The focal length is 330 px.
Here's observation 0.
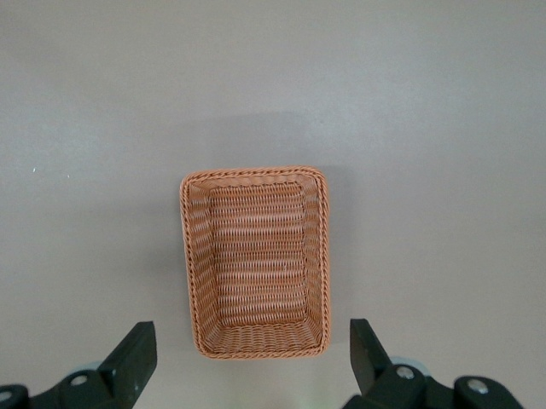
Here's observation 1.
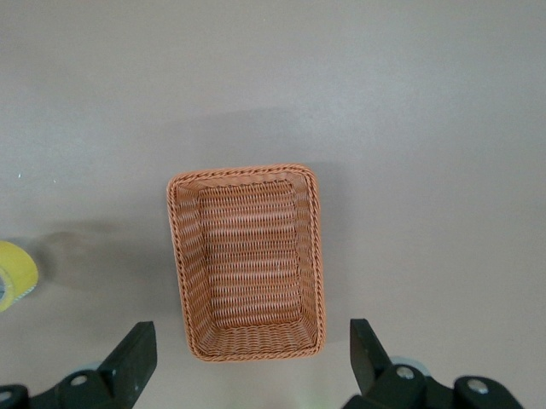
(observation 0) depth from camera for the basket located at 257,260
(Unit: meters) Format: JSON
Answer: {"estimate_m": 0.624}
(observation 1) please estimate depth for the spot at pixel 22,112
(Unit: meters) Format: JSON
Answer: {"estimate_m": 0.579}
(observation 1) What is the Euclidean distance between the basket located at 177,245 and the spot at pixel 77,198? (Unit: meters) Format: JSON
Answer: {"estimate_m": 0.222}
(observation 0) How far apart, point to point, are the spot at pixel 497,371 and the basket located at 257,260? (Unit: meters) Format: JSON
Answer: {"estimate_m": 0.523}
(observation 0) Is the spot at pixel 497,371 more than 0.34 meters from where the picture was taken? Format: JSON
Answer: {"estimate": true}
